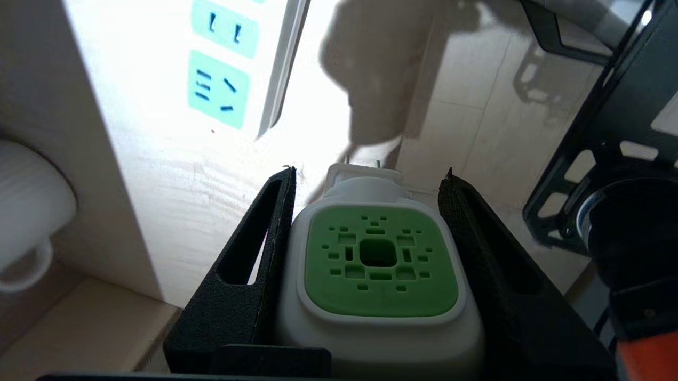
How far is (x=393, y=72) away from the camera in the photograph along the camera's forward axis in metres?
0.189

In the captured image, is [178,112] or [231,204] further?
[231,204]

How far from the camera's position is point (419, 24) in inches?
6.95

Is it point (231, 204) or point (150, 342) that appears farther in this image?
point (150, 342)

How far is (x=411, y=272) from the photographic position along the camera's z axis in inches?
2.97

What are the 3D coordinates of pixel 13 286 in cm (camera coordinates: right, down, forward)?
(-28.8, 8.5, 30.3)

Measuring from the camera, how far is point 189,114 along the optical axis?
0.234 metres

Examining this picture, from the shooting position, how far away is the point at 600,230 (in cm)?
30.5

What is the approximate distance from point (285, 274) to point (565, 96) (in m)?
1.005

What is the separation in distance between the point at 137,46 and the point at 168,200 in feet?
0.418

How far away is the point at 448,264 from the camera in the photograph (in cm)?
7.7

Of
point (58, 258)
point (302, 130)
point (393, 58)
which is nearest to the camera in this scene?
point (393, 58)

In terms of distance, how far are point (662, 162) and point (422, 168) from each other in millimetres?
743

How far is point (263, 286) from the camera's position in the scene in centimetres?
7.2

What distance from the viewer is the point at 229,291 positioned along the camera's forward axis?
0.070 m

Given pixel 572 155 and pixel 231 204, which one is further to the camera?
pixel 572 155

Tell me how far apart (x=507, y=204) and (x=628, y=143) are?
0.809 metres

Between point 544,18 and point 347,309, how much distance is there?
2.409 ft

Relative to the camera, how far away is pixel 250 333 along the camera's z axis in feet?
0.206

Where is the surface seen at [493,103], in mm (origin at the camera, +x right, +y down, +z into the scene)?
(400, -227, 899)

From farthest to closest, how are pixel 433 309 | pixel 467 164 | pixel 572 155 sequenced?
pixel 467 164
pixel 572 155
pixel 433 309

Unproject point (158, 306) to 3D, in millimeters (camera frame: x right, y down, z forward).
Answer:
(-206, 132, 392)

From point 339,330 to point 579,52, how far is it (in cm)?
73.7
